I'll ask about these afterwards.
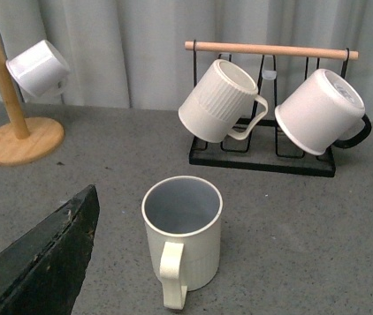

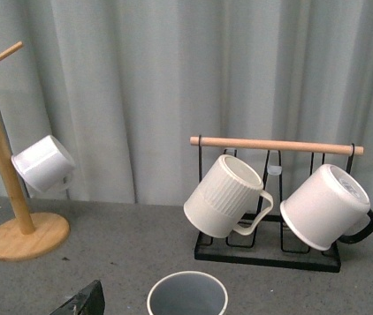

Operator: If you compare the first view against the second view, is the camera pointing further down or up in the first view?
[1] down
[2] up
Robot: 1
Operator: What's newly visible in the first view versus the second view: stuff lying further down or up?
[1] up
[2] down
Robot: 2
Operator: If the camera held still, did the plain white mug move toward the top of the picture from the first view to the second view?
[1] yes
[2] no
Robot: 2
